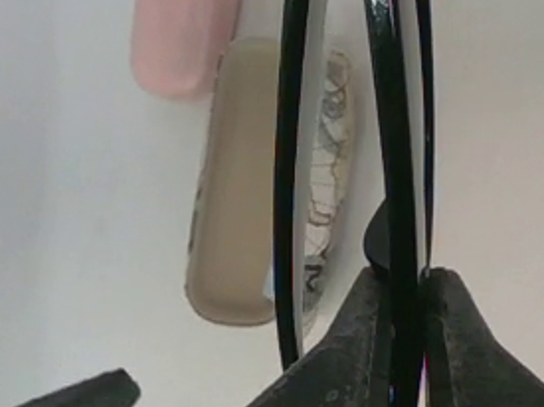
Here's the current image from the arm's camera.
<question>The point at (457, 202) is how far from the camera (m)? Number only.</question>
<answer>0.428</answer>
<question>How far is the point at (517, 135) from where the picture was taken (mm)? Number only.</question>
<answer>409</answer>
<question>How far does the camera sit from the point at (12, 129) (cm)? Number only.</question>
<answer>66.9</answer>
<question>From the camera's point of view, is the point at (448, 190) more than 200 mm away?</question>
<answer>Yes</answer>
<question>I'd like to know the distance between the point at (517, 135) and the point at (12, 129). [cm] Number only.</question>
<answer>40.4</answer>
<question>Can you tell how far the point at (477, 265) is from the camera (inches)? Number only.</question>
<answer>16.4</answer>
